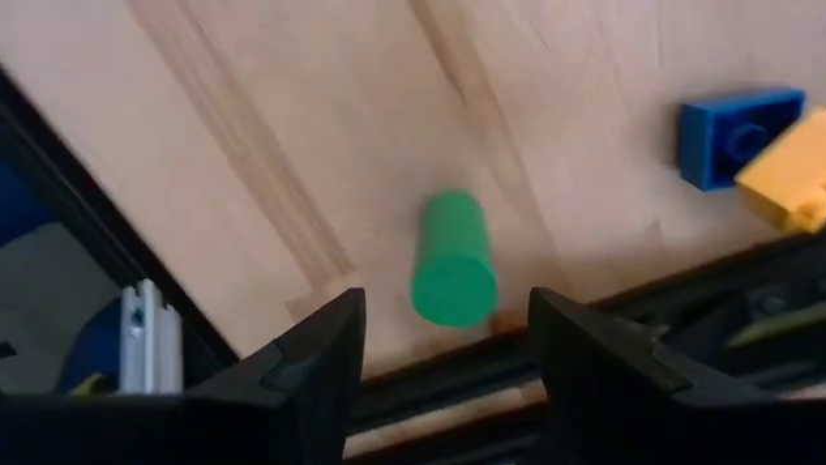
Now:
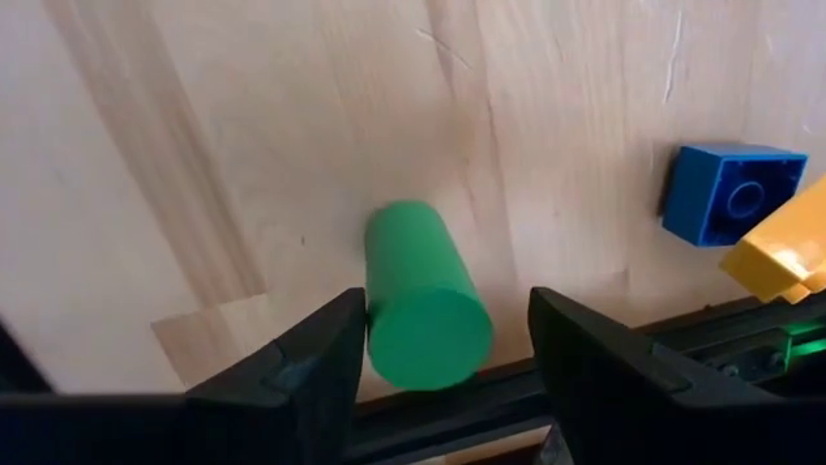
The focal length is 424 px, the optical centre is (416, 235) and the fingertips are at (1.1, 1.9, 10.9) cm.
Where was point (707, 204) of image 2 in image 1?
[705, 154]
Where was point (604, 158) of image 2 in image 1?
[610, 127]
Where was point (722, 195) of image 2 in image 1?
[720, 143]
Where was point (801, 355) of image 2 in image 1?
out of view
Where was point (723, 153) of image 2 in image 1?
[713, 106]
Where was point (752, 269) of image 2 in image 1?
[758, 205]
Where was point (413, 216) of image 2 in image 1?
[445, 203]
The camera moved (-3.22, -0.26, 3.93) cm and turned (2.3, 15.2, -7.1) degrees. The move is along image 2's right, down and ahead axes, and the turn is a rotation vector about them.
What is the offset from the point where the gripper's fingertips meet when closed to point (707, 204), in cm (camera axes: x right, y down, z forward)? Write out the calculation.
Match in image 1: (705, 154)
Lens distortion: small
Corrected for the turn = (705, 154) rotated by (-2.3, -15.2, 7.1) degrees = (567, 206)
Disparity in x = 567 - 707 = -140 px
Pixels from centre = 567 - 416 = 151 px
Depth = (focal length * move right - pixels from centre * move ahead) / disparity = (424 * (-3.22) - 151 * 3.93) / (-140) = (-1365.28 - 593.43) / (-140) = -1958.71 / (-140) = 14.0 cm
Right of the camera = (x - centre x) * depth / focal length = (707 - 416) * 14.0 / 424 = 9.6 cm
Down from the camera = (y - centre y) * depth / focal length = (204 - 235) * 14.0 / 424 = -1.0 cm
Offset = (right, down, depth) - fingertips = (9.6, -1.0, 14.0) - (1.1, 1.9, 10.9) = (8.5, -2.9, 3.1) cm
Would closing now pinch that exact spot? no
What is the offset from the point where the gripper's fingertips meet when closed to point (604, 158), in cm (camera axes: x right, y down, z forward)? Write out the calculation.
Match in image 1: (610, 127)
Lens distortion: small
Corrected for the turn = (610, 127) rotated by (-2.3, -15.2, 7.1) degrees = (495, 169)
Disparity in x = 495 - 604 = -109 px
Pixels from centre = 495 - 416 = 79 px
Depth = (focal length * move right - pixels from centre * move ahead) / disparity = (424 * (-3.22) - 79 * 3.93) / (-109) = (-1365.28 - 310.47) / (-109) = -1675.75 / (-109) = 15.4 cm
Right of the camera = (x - centre x) * depth / focal length = (604 - 416) * 15.4 / 424 = 6.8 cm
Down from the camera = (y - centre y) * depth / focal length = (158 - 235) * 15.4 / 424 = -2.8 cm
Offset = (right, down, depth) - fingertips = (6.8, -2.8, 15.4) - (1.1, 1.9, 10.9) = (5.7, -4.7, 4.5) cm
Would closing now pinch that exact spot? no
